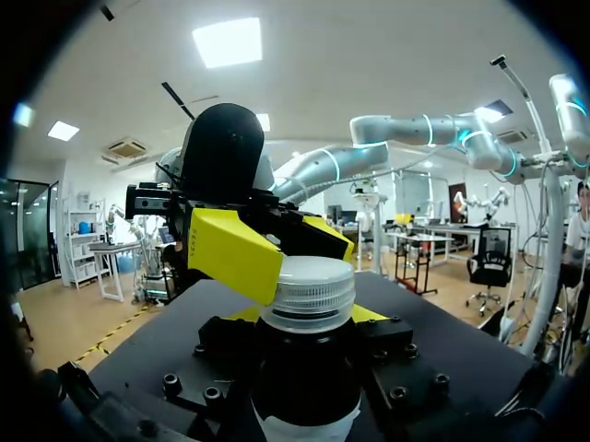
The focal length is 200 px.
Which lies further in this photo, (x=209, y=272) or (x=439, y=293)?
(x=439, y=293)

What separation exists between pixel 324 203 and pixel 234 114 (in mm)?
4415

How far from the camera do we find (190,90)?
62.00 inches

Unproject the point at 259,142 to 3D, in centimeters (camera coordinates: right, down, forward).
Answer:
(-3.7, -7.4, 15.4)

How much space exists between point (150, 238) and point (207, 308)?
2.82 meters

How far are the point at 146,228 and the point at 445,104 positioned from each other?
469.3 cm

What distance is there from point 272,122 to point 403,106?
196.5cm

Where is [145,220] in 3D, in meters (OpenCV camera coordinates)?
(-2.452, -0.122, 2.318)

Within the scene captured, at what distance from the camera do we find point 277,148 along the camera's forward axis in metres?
3.56

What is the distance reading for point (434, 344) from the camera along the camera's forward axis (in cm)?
23.4

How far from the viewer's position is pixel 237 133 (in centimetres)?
13.8

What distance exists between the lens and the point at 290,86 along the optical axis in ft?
5.91

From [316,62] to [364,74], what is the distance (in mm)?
532

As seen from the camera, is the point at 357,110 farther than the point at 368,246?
No

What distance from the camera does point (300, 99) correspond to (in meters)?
2.11

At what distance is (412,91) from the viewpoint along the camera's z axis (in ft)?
5.42

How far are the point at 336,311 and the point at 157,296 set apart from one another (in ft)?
10.30

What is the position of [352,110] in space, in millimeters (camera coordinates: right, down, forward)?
(703, -1657, 2335)

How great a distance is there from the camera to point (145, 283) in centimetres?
218.2

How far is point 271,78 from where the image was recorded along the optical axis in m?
1.64

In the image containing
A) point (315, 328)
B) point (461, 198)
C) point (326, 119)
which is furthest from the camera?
point (461, 198)

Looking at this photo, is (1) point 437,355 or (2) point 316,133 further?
(2) point 316,133

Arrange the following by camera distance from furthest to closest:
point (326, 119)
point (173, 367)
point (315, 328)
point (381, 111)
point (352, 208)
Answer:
point (352, 208)
point (326, 119)
point (381, 111)
point (173, 367)
point (315, 328)
